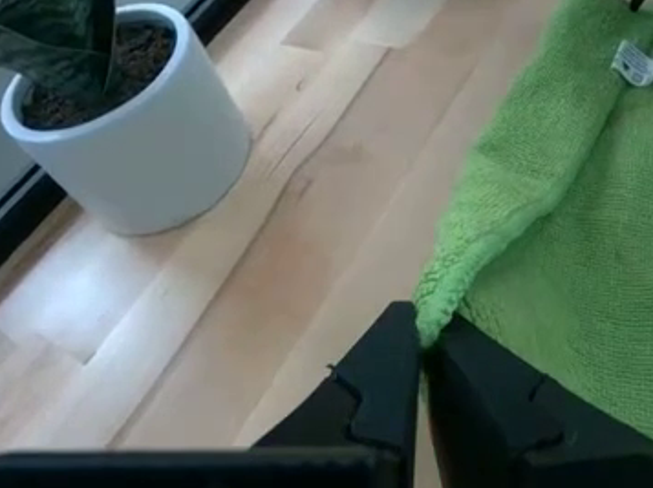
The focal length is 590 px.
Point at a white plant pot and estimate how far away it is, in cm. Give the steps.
Position in the image: (132, 128)
Edges: (55, 180), (216, 73)
Size in the image = sqrt((216 - 55)^2 + (180 - 73)^2) = 193 px
True size ≈ 9.1 cm
Depth = focal length * true size / size in the image = 590 * 9.1 / 193 = 27.8 cm
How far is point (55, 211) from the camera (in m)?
0.336
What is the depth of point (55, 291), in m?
0.301
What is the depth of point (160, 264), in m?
0.294
